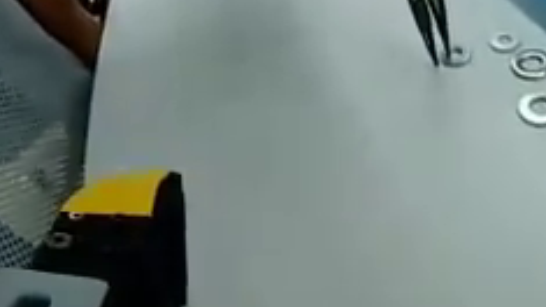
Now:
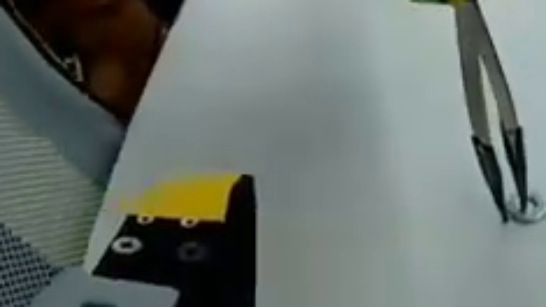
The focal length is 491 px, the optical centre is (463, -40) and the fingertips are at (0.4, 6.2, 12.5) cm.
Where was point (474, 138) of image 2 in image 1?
out of view
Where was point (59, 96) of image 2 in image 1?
[28, 46]
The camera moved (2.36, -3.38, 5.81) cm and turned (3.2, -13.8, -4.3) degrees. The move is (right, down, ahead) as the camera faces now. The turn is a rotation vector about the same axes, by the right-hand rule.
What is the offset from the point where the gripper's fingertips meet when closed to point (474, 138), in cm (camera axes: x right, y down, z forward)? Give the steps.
In image 1: out of view, so can't triangulate
Depth by eye ≈ 15.0 cm
Right of the camera ≈ 0.4 cm
Down from the camera ≈ 5.7 cm
Offset = (right, down, depth) - fingertips = (0.4, 5.7, 15.0) - (0.4, 6.2, 12.5) = (0.0, -0.5, 2.5) cm
Between the fingers? no
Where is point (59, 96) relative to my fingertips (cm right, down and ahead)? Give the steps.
In image 1: (28, 46)
Lens distortion: significant, but it mostly cancels in the depth
With the camera's turn undone = (28, 46) rotated by (-3.2, 13.8, 4.3) degrees = (197, 35)
Disparity in x = 197 - 59 = 138 px
Pixels from centre = 197 - 463 = -266 px
Depth = (focal length × move right - pixels from centre × move ahead) / disparity = (491 × 2.36 - (-266) × 5.81) / 138 = (1158.76 - (-1545.46)) / 138 = 2704.22 / 138 = 19.6 cm
Right of the camera ≈ -22.4 cm
Down from the camera ≈ 7.6 cm
Offset = (right, down, depth) - fingertips = (-22.4, 7.6, 19.6) - (0.4, 6.2, 12.5) = (-22.8, 1.4, 7.1) cm
Between the fingers? no
